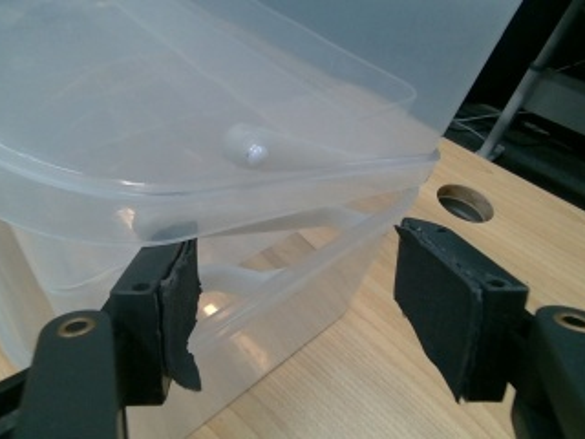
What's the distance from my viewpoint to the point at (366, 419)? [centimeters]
It's about 21.3 centimeters away.
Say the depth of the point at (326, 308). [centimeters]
22.2 centimeters.
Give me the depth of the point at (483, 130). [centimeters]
Looks like 179.5 centimeters.
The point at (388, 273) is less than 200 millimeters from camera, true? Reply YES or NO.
NO.
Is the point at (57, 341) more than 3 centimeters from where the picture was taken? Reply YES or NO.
YES.
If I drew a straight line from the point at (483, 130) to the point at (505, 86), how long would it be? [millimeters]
I'd say 256 millimeters.
